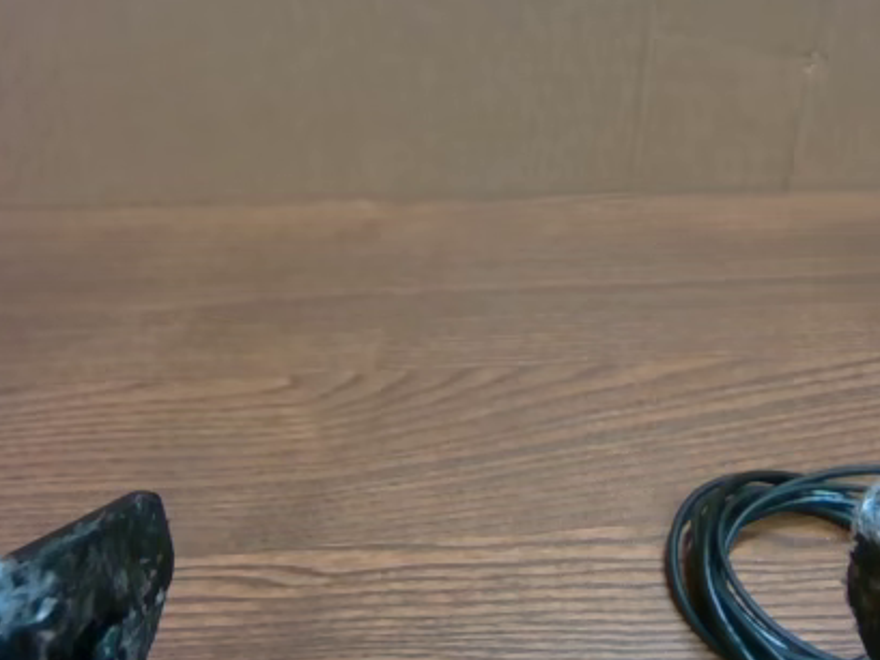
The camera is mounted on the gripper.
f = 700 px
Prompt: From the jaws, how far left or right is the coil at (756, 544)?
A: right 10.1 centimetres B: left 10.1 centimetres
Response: A: right 10.1 centimetres

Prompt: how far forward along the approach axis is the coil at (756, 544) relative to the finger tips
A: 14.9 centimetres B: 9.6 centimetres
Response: A: 14.9 centimetres

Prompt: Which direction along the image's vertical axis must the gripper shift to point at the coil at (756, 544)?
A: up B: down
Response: B: down

